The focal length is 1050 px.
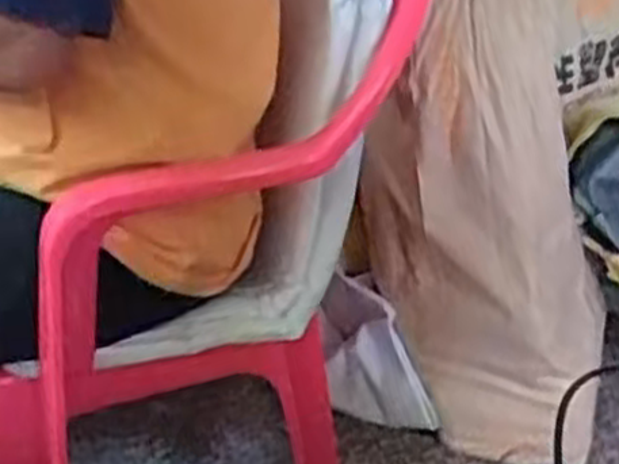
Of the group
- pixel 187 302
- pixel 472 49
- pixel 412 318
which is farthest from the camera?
pixel 412 318

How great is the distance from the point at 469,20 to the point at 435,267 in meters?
0.284

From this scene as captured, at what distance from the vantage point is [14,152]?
0.746 metres

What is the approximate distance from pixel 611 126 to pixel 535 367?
0.911 feet

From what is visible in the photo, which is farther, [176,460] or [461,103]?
[176,460]

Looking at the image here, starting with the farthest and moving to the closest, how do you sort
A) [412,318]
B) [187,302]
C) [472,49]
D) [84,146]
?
[412,318] → [472,49] → [187,302] → [84,146]

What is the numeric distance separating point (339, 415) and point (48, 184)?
1.801 feet

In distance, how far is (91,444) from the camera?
1170 millimetres

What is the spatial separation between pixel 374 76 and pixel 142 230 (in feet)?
0.660

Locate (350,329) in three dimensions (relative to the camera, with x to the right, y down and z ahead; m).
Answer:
(0.047, 0.112, 1.206)

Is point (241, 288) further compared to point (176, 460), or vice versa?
point (176, 460)

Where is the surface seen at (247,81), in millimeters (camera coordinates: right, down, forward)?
(-49, -118, 823)

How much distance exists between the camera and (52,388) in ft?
2.648

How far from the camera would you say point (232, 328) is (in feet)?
2.776

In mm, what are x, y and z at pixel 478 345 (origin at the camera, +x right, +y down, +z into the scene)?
(187, 125, 1160)

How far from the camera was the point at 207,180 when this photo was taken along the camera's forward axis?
0.734 m

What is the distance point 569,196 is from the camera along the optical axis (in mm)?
1104

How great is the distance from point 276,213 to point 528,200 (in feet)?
1.239

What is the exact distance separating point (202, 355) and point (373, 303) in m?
0.395

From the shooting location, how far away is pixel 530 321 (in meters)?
1.101

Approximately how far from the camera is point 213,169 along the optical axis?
2.411ft

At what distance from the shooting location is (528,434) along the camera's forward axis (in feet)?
3.917
